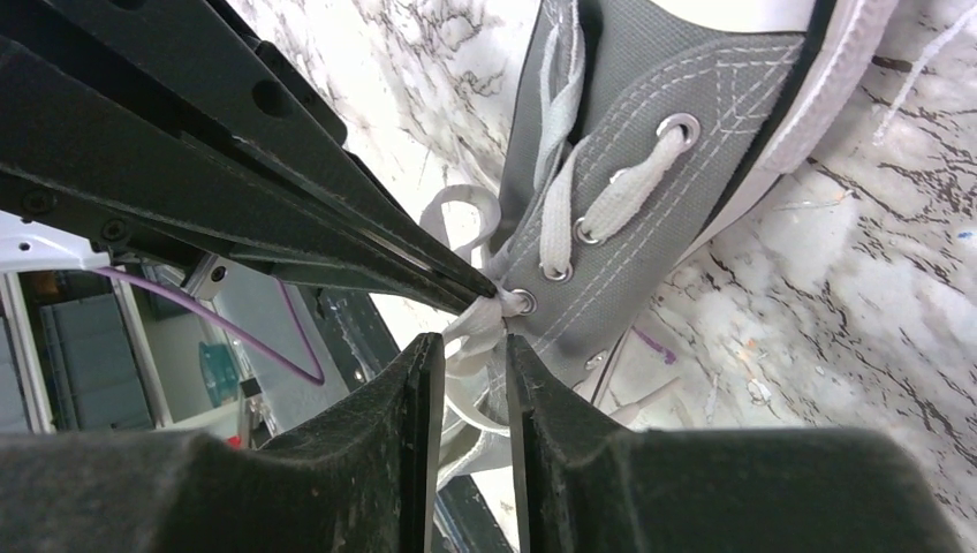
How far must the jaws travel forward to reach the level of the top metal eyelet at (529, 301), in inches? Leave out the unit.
0.4
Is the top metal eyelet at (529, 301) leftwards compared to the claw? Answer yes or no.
no
